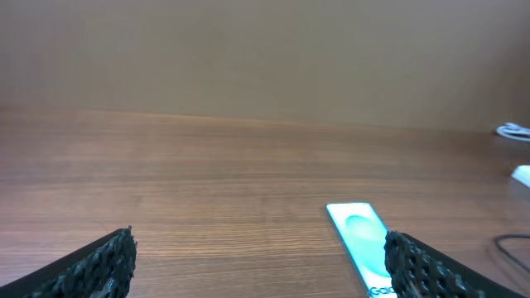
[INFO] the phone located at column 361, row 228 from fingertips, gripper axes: 126 mm to the right, 175 mm down and 201 mm forward
